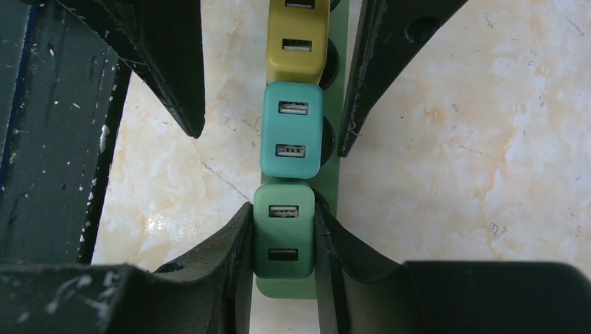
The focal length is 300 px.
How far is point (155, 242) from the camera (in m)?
0.206
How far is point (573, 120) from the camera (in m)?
0.200
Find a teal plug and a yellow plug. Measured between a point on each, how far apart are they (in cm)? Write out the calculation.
Teal plug: pixel (294, 99), depth ≈ 12.6 cm
Yellow plug: pixel (298, 17), depth ≈ 12.7 cm
Offset across the image ≈ 3.5 cm
Depth offset = 12.7 - 12.6 = 0.1 cm
Straight-line distance = sqrt(offset across the image^2 + depth offset^2) = sqrt(3.5^2 + 0.1^2) = 3.5 cm
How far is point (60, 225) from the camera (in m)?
0.205
